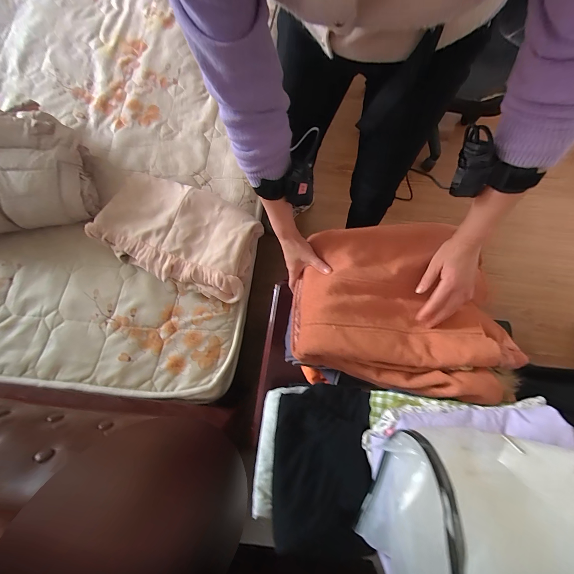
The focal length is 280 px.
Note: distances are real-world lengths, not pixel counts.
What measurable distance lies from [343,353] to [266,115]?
376 mm

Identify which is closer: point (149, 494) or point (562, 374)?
point (562, 374)

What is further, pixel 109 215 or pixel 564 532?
pixel 109 215

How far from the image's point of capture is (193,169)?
0.86m

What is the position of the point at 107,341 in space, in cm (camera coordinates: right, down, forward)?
(-47.0, 14.2, 72.2)

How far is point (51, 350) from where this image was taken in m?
0.71

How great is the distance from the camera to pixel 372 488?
1.255 ft

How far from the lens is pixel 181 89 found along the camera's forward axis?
926mm

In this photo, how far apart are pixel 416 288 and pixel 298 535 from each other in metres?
0.42

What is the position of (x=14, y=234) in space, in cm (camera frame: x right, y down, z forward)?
(-72.9, -14.1, 73.8)

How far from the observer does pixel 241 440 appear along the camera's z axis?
90.9 cm

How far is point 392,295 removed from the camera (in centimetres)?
51.3

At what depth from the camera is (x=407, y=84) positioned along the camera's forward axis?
0.44 metres

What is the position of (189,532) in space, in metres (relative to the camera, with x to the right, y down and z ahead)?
(-0.263, 0.659, 0.742)

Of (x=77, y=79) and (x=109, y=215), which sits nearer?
(x=109, y=215)

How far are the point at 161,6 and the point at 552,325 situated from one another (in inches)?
84.35

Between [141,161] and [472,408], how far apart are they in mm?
1030

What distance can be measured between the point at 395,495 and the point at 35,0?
1.76 metres

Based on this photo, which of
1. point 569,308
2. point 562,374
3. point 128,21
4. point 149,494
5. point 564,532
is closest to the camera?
point 564,532

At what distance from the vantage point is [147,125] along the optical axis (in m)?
0.90

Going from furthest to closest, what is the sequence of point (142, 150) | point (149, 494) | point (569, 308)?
point (569, 308) > point (142, 150) > point (149, 494)

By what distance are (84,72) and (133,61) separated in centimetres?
16.7

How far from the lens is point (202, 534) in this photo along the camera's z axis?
756mm
